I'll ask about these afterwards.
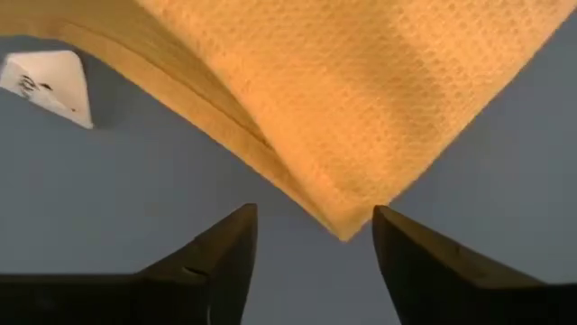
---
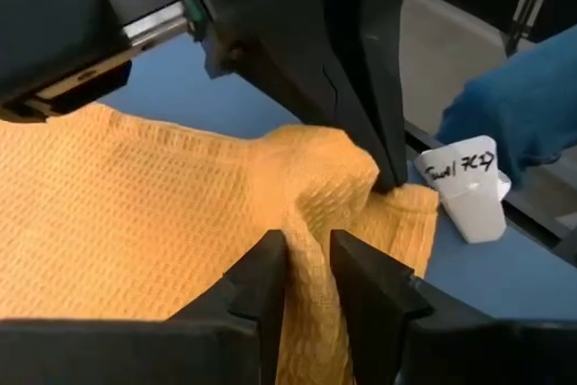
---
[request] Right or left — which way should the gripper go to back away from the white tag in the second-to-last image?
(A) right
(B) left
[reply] A
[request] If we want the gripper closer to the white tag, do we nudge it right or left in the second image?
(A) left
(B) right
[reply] B
